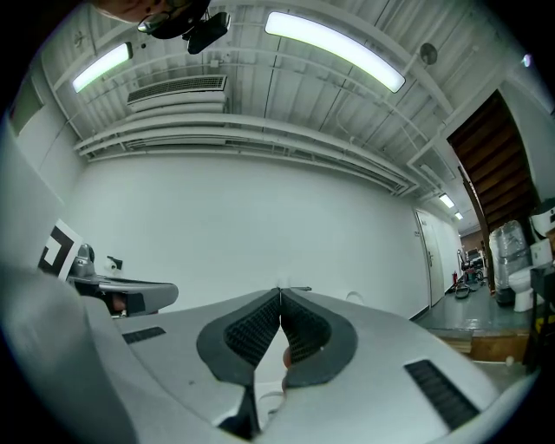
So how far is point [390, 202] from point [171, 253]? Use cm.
It comes to 339 cm.
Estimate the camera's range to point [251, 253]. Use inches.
I'd estimate 47 in.
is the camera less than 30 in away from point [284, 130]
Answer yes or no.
No
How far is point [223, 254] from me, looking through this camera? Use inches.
Estimated at 44 in.
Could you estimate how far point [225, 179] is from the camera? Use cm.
Estimated at 144 cm.
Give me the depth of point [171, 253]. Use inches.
About 40 in.
